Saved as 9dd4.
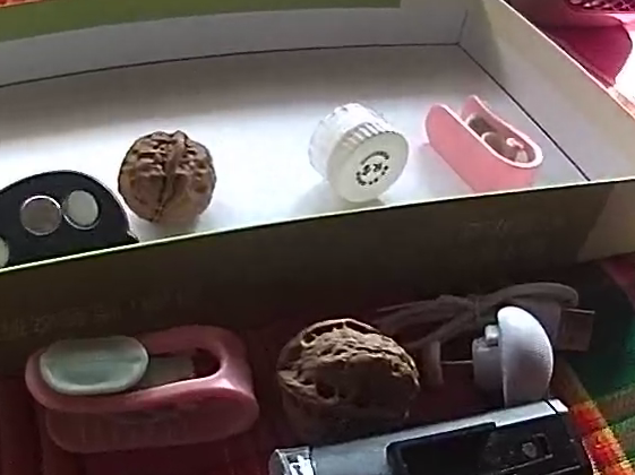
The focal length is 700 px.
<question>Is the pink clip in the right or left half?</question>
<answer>right</answer>
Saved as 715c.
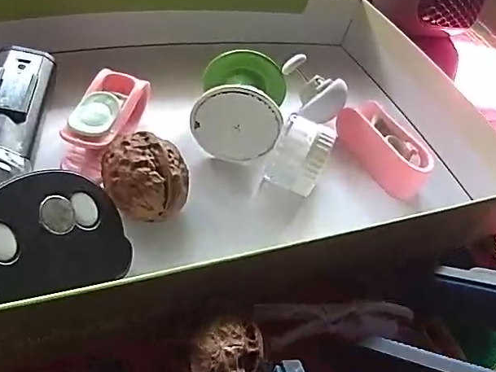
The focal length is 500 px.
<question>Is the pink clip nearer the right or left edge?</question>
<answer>left</answer>
